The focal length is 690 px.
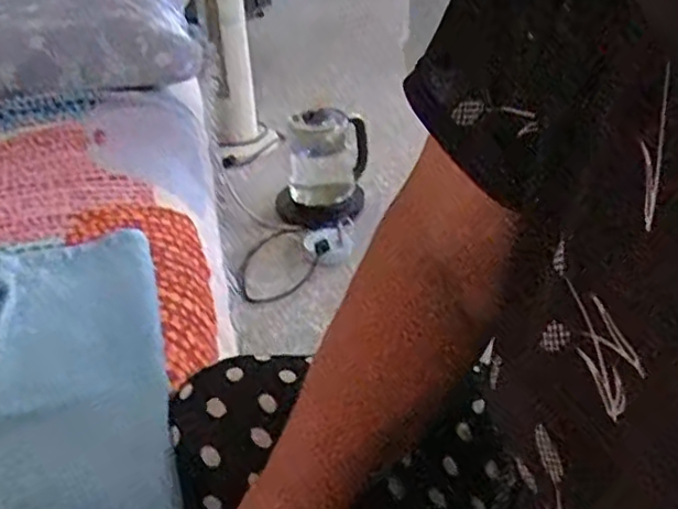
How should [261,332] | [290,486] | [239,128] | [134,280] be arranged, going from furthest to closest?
[239,128], [261,332], [134,280], [290,486]

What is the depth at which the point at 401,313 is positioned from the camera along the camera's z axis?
408mm

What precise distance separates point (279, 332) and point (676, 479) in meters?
0.986

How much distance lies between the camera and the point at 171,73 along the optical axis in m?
1.063

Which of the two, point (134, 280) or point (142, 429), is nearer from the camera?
point (142, 429)

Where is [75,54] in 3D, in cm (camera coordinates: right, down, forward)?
(-39.4, -29.9, 103.4)

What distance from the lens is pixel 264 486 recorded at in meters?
0.409

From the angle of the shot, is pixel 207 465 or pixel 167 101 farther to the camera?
pixel 167 101

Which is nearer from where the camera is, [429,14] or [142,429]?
[142,429]

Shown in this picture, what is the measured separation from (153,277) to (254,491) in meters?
0.302

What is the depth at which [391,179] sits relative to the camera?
1743mm

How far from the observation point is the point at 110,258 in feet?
2.208

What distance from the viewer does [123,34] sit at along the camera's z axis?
1.075 meters

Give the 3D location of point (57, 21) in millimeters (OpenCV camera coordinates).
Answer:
(-438, -363, 1078)

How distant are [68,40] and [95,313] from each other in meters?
0.610

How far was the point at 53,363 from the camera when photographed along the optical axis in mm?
558

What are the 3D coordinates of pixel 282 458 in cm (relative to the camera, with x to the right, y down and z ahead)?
(-3.4, 12.1, 41.1)

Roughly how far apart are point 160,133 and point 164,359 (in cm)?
47.7

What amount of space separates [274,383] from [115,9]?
0.847 meters

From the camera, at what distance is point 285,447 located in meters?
0.413

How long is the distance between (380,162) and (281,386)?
4.191 feet

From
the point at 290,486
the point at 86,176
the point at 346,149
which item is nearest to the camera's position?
the point at 290,486

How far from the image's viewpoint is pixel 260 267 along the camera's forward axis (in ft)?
4.600
